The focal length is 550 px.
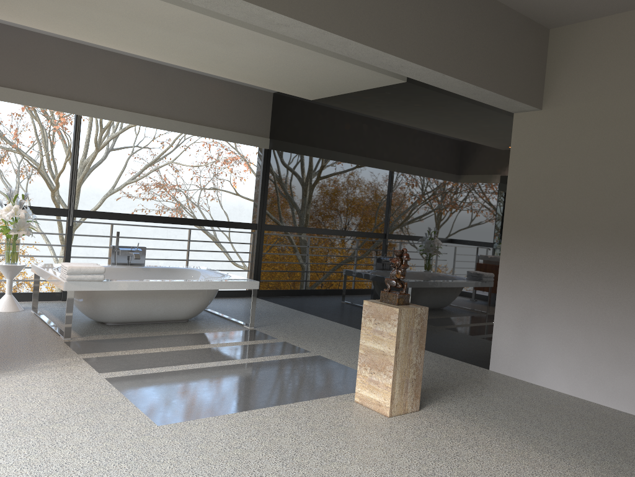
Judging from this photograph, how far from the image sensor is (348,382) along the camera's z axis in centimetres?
418

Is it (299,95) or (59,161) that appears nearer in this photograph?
(299,95)

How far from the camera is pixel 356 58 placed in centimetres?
369

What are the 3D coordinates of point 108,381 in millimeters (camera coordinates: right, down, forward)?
(-1416, 1000, 3721)

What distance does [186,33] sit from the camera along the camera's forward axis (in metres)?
4.97

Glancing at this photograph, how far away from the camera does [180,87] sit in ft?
23.4

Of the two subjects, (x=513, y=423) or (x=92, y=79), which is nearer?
(x=513, y=423)

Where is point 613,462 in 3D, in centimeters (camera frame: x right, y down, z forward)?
(166, 129, 309)

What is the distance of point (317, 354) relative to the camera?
496 cm

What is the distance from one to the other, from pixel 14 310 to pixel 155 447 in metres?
3.69

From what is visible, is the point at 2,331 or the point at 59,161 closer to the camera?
the point at 2,331

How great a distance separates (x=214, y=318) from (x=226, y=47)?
9.58 feet

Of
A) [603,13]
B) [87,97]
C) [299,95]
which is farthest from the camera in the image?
[299,95]

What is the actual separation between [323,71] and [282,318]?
2876mm

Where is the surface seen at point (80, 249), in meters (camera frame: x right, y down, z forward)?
(-3.40, 0.24, 7.91)

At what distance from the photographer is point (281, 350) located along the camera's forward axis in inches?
197

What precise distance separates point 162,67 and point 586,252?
5363 mm

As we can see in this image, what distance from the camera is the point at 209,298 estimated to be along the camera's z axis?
586 cm

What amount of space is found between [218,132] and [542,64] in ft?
14.2

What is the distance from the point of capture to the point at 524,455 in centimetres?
308

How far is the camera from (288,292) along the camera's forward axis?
24.4 ft

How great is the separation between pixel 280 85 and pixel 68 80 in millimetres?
2433

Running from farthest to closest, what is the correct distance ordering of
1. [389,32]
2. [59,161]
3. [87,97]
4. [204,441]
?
[59,161]
[87,97]
[389,32]
[204,441]
